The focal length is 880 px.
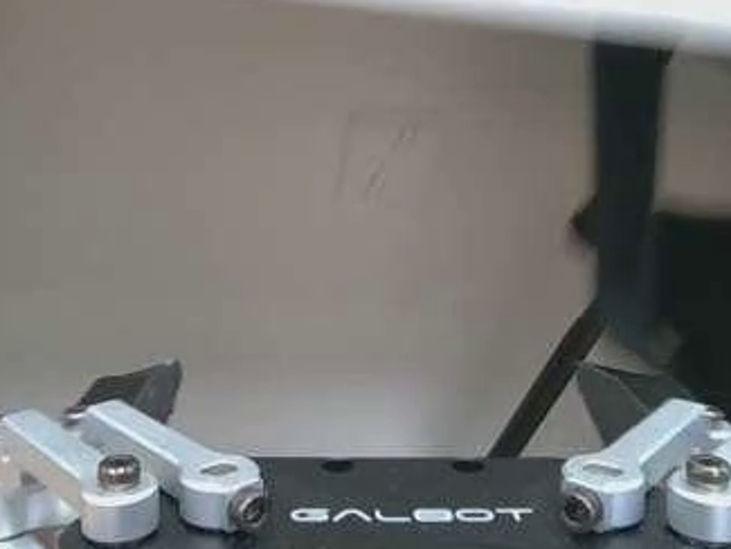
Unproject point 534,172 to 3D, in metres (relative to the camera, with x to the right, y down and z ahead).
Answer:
(0.149, -0.092, 0.778)

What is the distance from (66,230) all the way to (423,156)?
302mm

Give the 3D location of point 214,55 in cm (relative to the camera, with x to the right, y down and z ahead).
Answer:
(-11.7, -17.1, 66.9)

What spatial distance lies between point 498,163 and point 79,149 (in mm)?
350

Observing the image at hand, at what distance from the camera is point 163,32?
0.651 meters

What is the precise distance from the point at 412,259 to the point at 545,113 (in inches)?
6.80

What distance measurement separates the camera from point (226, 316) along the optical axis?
0.769 metres

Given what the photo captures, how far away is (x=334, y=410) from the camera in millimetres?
842

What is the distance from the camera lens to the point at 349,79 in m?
0.705

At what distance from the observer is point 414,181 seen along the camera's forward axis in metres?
0.753

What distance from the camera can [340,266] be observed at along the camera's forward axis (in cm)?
77.3

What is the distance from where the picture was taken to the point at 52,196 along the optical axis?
68.9 centimetres

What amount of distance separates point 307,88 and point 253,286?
179 mm

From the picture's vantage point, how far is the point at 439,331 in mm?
829

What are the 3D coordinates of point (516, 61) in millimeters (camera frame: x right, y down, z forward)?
(127, -180, 733)

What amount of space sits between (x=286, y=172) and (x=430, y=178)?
0.125 meters

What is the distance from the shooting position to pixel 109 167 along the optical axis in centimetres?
68.9
